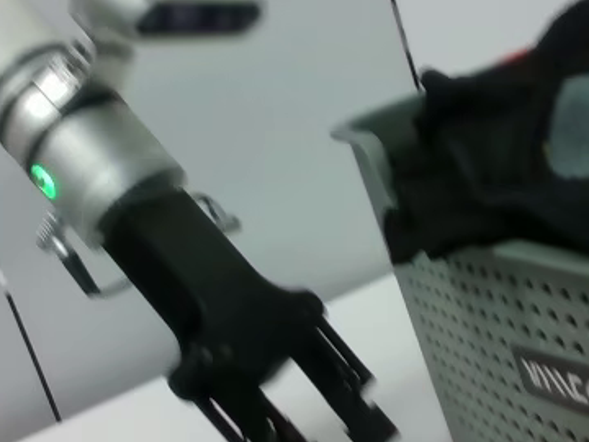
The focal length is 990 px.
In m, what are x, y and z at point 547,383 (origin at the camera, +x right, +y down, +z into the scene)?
(0.097, 0.063, 0.386)

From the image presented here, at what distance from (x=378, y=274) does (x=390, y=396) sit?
0.269 meters

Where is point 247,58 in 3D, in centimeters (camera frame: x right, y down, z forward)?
(-4.1, -14.2, 86.1)

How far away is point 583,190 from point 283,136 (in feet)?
1.872

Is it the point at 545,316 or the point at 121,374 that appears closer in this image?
the point at 545,316

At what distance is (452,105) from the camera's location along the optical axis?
41.4cm

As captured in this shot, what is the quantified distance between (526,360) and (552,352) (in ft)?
0.078

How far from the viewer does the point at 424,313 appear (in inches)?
18.94

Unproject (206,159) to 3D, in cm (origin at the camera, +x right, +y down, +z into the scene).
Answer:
(-7.6, -5.4, 86.2)

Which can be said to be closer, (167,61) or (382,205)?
(382,205)

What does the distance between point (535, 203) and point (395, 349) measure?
43.3 centimetres

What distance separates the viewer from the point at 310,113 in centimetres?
88.7

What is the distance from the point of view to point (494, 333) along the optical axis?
41.1 cm

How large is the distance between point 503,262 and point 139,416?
18.37 inches

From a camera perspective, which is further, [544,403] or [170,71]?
[170,71]

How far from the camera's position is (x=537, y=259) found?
1.112 feet

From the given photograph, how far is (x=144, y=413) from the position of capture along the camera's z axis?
77.8 centimetres

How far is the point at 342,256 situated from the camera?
0.918m

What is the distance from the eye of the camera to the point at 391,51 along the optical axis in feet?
2.967

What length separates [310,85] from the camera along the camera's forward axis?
0.883 m

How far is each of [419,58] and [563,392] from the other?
0.573 m
